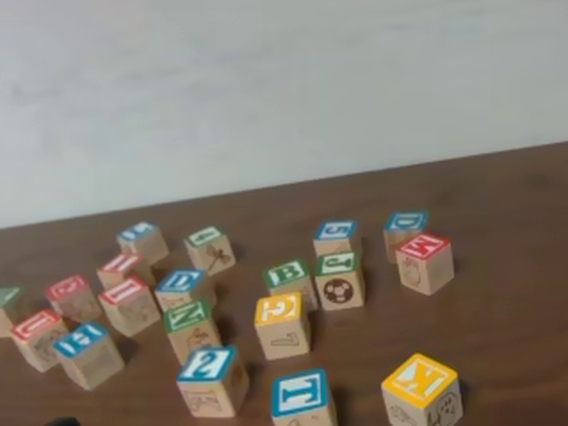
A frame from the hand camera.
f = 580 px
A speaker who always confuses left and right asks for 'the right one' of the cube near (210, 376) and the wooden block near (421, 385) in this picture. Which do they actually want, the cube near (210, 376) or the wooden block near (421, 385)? the cube
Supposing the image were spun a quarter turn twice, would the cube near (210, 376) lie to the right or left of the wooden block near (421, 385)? right
